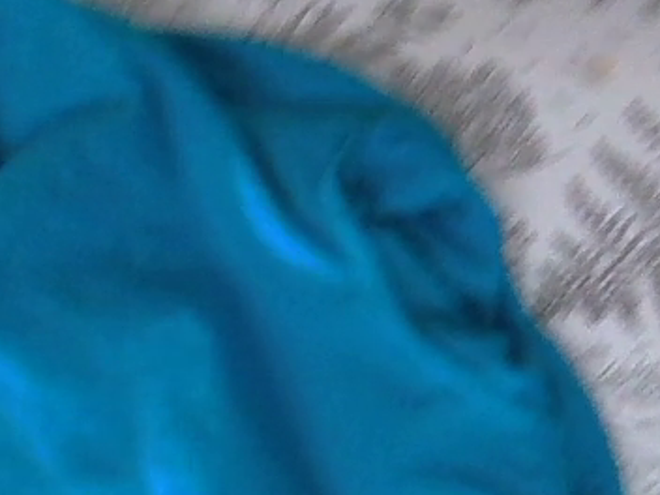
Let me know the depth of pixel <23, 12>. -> 29 cm
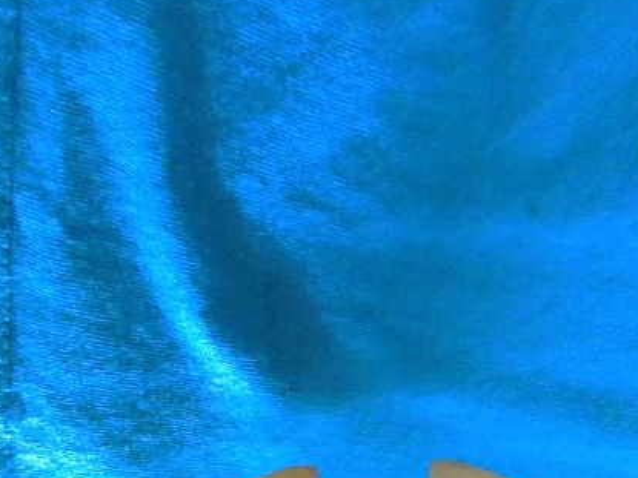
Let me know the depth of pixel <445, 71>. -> 9 cm
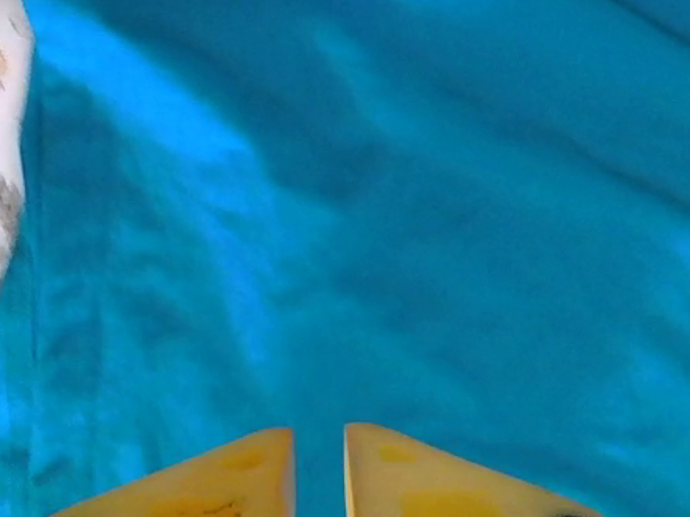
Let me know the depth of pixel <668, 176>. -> 26 cm
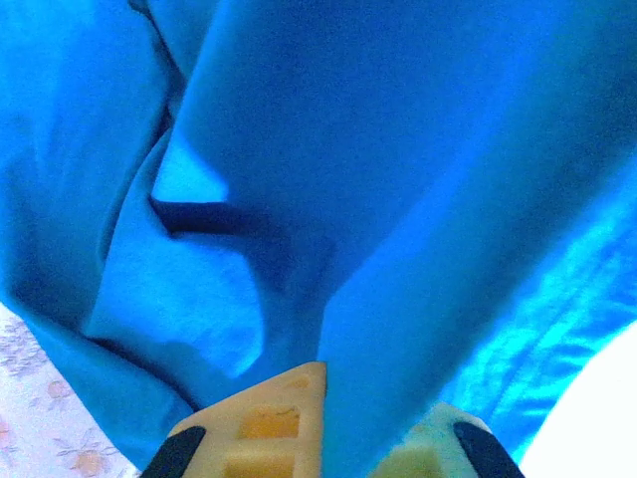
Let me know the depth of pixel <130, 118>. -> 20 cm
